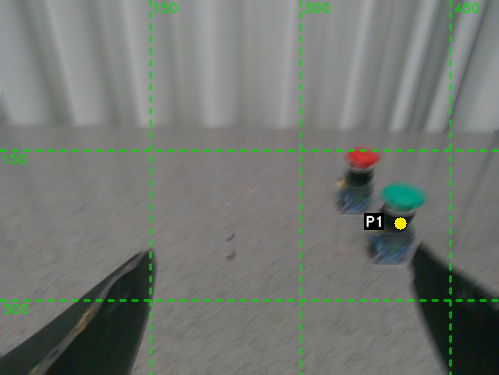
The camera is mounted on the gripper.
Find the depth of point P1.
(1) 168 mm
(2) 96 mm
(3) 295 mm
3
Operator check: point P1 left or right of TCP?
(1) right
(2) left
1
